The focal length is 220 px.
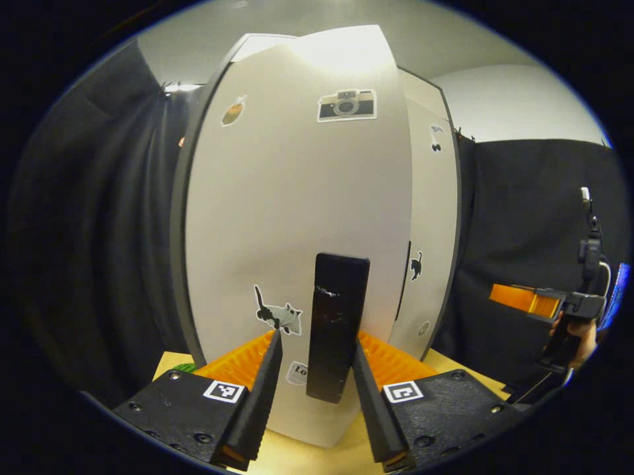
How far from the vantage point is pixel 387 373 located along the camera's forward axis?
83 millimetres

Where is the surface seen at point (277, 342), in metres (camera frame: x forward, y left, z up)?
(0.125, 0.027, -0.080)

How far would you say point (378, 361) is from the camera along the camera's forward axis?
98 mm

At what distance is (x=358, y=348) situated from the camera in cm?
11.7

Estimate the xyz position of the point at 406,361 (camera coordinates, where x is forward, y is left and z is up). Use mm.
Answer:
(92, -51, -80)

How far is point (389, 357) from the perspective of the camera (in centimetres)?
10.1

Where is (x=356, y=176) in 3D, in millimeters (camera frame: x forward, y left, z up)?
(136, -27, 47)

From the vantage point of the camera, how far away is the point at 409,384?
63mm

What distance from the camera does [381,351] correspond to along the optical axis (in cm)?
10.9

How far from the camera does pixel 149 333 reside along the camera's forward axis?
54.0 centimetres

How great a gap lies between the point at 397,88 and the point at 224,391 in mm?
236

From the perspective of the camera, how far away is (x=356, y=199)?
137 mm

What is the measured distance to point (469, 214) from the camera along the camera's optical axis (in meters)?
0.781
